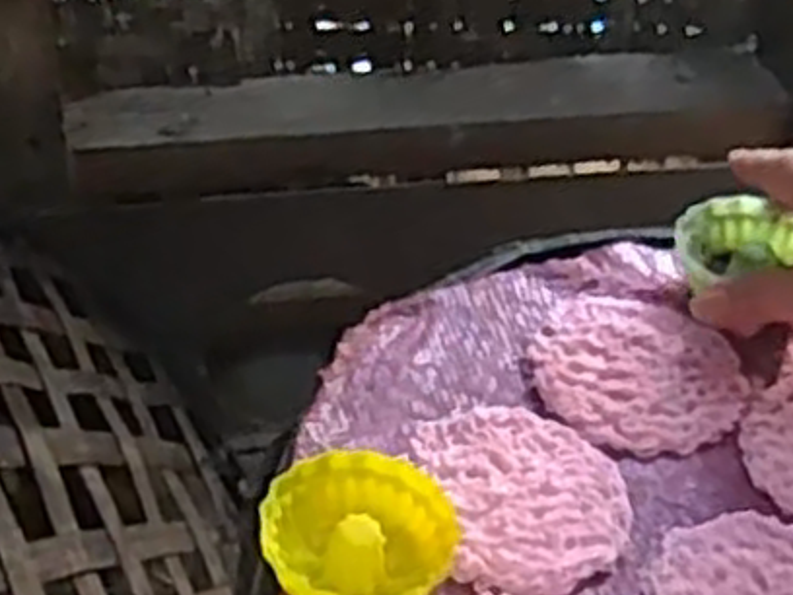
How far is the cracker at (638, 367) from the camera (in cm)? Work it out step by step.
Opposite edges: (530, 382), (751, 384)
Real span ≈ 8.4 cm
Span in pixels = √((751 − 530)² + (384 − 382)²) = 221 px
Focal length ≈ 1340 px
Distance = focal length × real span ÷ span in pixels = 1340 × 8.4 ÷ 221 = 50.9 cm
